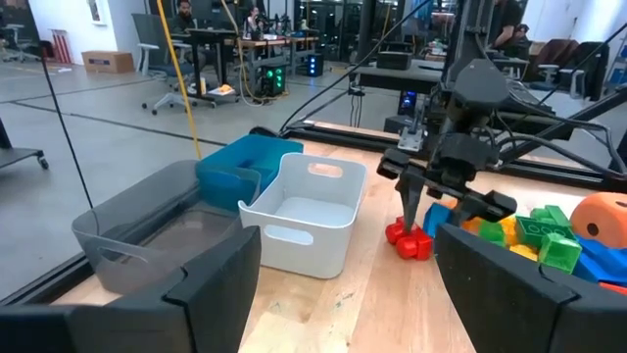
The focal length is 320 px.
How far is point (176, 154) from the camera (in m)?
2.872
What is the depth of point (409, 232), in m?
0.440
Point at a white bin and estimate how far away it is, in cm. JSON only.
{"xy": [304, 211], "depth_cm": 51.7}
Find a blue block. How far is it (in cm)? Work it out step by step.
Location: (436, 216)
Edge pixels: (426, 231), (443, 206)
Size in the image = sqrt((443 - 426)^2 + (231 - 206)^2) = 30 px
True size ≈ 4.5 cm
Distance from the camera = focal length * true size / size in the image = 320 * 4.5 / 30 = 48.0 cm
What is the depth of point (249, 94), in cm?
478.5
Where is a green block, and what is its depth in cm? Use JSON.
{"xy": [560, 250], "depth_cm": 37.1}
